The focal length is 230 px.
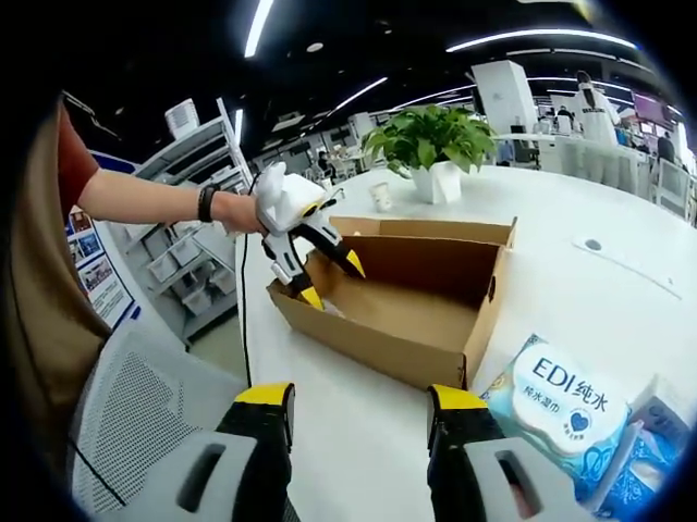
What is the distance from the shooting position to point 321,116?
5034 millimetres

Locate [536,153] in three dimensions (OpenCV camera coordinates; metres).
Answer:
(3.132, -2.255, 2.699)

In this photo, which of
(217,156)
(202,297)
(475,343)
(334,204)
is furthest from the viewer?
(217,156)

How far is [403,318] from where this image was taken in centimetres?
30.6

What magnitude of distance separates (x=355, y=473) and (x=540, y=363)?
0.608 ft

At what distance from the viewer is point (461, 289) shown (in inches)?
11.45

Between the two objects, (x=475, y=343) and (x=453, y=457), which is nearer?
(x=453, y=457)

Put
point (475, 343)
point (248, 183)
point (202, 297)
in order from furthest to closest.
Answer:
point (202, 297)
point (248, 183)
point (475, 343)

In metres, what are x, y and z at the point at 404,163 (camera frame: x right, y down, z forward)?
(0.129, -0.338, 0.593)

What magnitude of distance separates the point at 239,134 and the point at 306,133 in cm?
211.8

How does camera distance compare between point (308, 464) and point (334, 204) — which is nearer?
point (308, 464)

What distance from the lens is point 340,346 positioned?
276mm

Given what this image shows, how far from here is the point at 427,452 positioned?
0.156 m

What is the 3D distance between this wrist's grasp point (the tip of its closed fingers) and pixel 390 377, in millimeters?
127

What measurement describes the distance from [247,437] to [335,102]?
639.7cm

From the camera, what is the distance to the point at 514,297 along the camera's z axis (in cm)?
26.4

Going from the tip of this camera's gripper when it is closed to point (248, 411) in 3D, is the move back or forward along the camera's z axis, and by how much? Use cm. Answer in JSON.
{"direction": "back", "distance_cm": 5.2}

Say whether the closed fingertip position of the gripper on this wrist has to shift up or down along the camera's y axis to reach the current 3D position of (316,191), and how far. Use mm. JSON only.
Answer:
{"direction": "up", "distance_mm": 163}

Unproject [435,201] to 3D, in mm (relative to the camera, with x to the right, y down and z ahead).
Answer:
(225, -236, 632)

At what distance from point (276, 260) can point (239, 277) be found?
0.504 metres

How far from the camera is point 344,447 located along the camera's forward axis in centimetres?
18.4

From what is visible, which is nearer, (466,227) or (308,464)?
(308,464)

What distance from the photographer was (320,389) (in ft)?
0.834

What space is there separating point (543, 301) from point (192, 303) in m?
2.694

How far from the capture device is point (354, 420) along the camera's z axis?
0.208m

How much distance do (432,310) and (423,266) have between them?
0.207 feet

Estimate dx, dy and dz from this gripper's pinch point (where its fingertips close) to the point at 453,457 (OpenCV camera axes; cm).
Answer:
(1.7, -0.2, -7.8)
